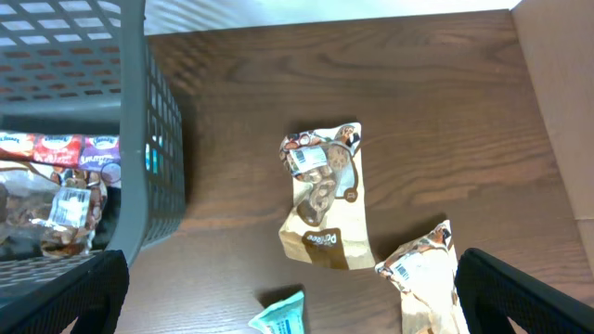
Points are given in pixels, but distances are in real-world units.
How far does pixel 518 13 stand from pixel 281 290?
0.668 m

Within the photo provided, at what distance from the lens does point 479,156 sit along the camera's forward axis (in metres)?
0.519

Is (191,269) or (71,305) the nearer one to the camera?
(71,305)

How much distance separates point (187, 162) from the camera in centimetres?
49.1

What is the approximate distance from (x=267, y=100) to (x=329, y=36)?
17.0 cm

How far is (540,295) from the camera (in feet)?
0.218

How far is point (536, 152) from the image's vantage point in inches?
20.71

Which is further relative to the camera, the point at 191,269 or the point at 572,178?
the point at 572,178

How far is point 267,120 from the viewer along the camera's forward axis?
20.16 inches

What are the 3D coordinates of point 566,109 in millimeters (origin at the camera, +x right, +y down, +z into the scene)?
(456, -94, 499)

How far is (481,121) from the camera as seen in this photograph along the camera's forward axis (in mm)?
533

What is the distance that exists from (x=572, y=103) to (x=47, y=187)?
0.789 m

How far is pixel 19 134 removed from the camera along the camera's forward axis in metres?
0.391

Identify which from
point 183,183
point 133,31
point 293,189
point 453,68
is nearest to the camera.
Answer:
point 133,31

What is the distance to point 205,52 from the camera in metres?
0.533

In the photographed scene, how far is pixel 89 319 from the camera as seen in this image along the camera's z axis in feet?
0.276

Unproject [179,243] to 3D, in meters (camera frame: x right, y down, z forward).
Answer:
(-0.177, 0.121, 0.464)

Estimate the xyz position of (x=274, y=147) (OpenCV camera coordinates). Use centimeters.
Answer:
(-3.3, -3.1, 50.3)

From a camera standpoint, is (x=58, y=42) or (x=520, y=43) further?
(x=520, y=43)

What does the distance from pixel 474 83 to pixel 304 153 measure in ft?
1.165

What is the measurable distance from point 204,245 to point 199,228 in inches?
1.07

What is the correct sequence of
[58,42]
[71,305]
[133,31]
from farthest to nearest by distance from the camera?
[58,42], [133,31], [71,305]
